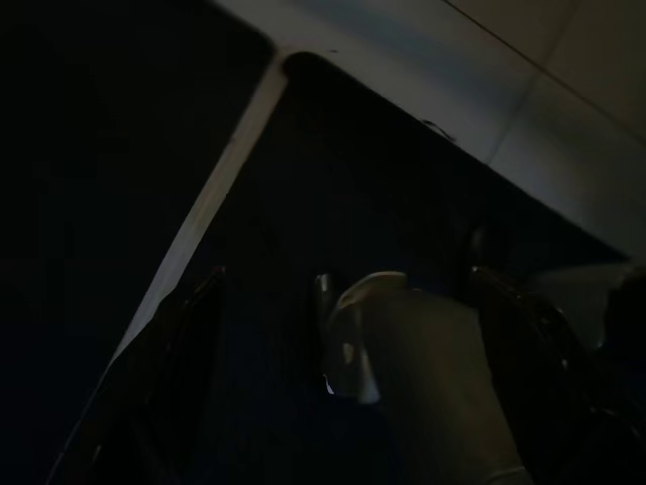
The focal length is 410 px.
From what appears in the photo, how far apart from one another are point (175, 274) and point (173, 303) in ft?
1.655

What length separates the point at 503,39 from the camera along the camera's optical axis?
62.7cm

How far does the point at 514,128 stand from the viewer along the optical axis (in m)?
0.646

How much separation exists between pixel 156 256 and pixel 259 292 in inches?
5.79

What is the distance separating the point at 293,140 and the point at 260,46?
133 mm

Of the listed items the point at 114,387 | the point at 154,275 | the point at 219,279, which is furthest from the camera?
the point at 154,275

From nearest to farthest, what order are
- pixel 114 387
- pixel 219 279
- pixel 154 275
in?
pixel 114 387, pixel 219 279, pixel 154 275

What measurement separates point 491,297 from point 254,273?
0.499 m

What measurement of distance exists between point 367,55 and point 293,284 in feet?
1.141

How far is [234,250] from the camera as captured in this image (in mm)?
569

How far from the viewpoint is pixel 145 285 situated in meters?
0.543

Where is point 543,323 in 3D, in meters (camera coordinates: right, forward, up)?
(0.043, 0.081, -0.016)

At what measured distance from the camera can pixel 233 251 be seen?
0.569m

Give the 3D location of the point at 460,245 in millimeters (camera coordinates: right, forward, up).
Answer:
(204, 633, -1)

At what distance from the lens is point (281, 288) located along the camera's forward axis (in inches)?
22.95

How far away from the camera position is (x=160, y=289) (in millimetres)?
548

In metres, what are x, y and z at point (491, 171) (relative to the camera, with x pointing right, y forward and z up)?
(0.254, 0.641, 0.114)

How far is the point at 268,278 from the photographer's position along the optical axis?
1.902 ft

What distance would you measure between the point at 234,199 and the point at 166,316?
19.79 inches

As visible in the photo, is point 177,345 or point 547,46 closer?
point 177,345

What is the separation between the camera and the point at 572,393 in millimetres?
70

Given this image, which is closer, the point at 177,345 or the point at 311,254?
the point at 177,345

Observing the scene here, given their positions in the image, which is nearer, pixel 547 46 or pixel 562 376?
pixel 562 376
